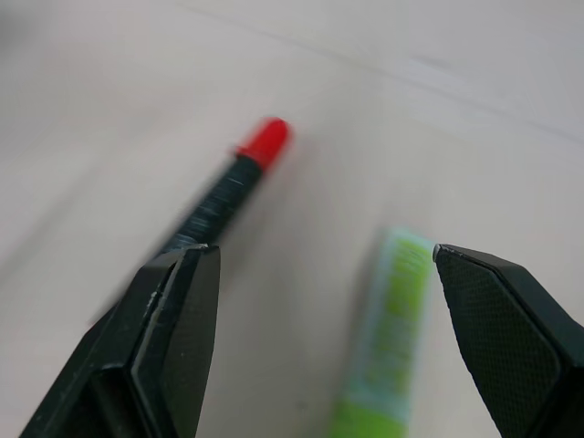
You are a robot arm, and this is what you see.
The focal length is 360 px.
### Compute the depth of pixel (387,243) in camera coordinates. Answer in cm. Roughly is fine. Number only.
17

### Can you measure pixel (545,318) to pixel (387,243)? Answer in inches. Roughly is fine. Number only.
4

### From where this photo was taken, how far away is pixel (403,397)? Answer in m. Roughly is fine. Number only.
0.14

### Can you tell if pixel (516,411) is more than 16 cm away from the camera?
no

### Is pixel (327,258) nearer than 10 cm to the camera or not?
no

